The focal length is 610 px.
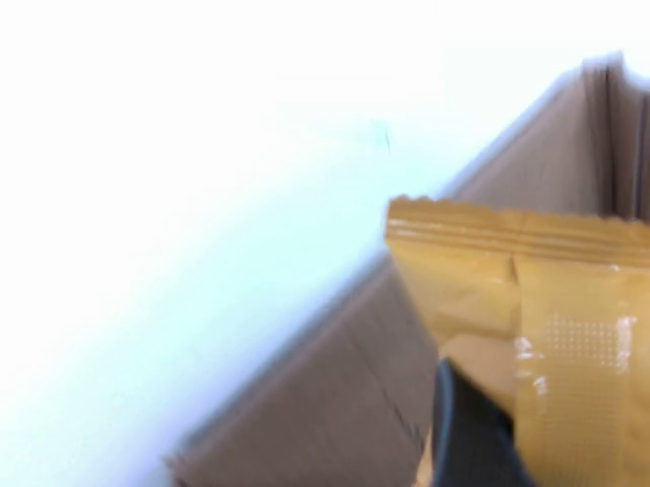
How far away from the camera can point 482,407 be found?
9.2 cm

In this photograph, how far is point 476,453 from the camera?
8.0 centimetres

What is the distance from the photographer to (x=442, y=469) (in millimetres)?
76

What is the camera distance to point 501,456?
0.079m

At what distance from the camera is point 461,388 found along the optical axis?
97mm
